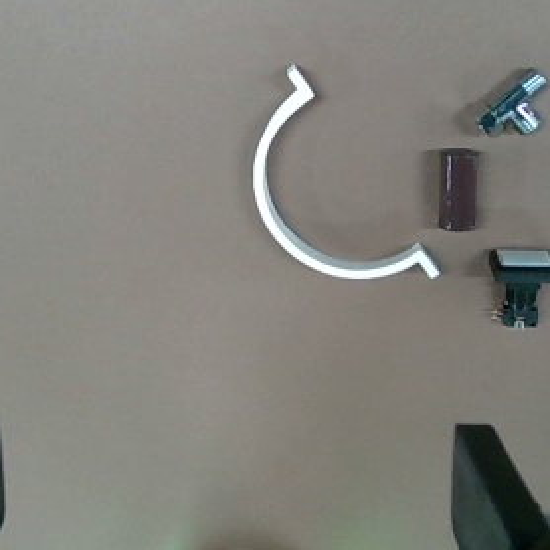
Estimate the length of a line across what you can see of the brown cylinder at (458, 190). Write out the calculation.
True span ≈ 6.3 cm
Edge pixels: (458, 149), (458, 230)
Apparent span = 230 - 149 = 81 px
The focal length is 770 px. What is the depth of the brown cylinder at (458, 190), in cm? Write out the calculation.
Depth = focal length * true span / apparent span = 770 * 6.3 / 81 = 59.9 cm
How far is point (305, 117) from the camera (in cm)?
61.0
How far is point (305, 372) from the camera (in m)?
0.656
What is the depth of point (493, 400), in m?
0.644
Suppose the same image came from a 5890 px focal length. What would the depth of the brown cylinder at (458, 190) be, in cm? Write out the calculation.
Depth = focal length * true span / apparent span = 5890 * 6.3 / 81 = 458.1 cm
